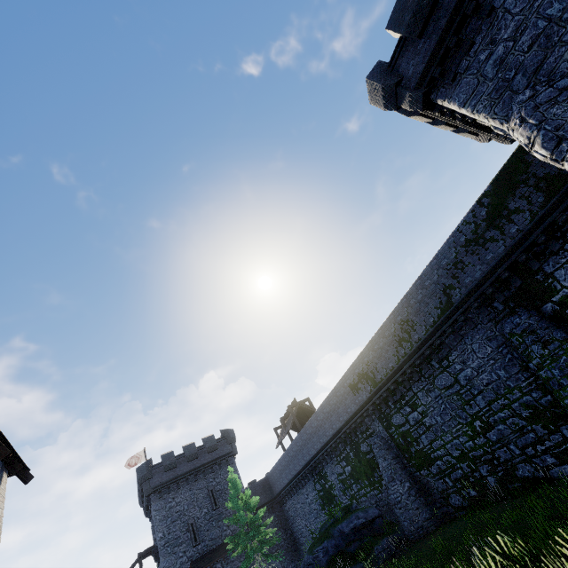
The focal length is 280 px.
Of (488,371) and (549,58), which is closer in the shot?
(549,58)

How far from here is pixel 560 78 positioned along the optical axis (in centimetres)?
894

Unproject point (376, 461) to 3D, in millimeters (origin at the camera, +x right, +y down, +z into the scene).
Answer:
(7052, 13530, 21594)

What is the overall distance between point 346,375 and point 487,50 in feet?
66.3

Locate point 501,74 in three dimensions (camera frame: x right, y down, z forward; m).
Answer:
(7.83, -7.51, 10.21)

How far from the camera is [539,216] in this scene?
11.7 metres

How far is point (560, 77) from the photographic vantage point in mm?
8984

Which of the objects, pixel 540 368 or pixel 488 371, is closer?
pixel 540 368

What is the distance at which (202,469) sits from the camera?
34.5m

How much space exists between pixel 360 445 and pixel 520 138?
22.4 metres

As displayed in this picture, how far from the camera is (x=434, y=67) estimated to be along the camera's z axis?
38.4ft

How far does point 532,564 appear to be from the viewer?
25.3 ft

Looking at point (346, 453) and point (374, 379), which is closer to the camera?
point (374, 379)

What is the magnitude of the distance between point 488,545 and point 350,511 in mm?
12960

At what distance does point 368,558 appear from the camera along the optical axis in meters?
17.2

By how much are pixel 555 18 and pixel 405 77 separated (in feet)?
16.3

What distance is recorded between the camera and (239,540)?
25266 mm

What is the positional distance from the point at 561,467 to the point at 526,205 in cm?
1152

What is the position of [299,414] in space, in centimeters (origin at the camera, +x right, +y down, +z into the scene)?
(190, 1599, 3469)

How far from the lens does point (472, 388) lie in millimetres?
15188

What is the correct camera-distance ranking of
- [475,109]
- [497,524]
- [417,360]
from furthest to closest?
[417,360] → [497,524] → [475,109]

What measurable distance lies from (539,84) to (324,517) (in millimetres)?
35715

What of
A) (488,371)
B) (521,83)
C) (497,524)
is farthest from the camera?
(488,371)
